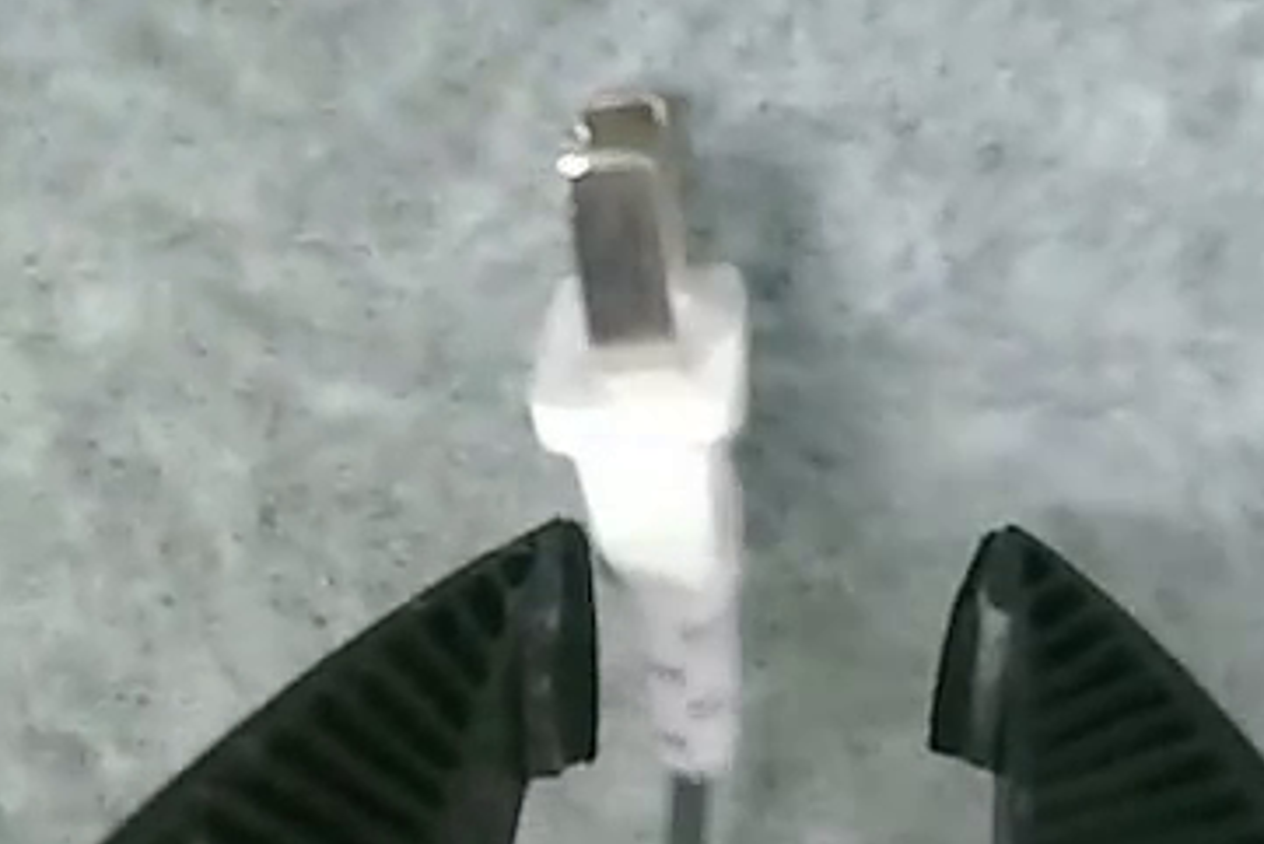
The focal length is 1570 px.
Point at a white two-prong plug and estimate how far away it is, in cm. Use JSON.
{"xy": [642, 341], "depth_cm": 11.2}
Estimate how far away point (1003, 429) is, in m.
0.12
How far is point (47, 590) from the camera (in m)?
0.14
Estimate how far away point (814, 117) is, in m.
0.11
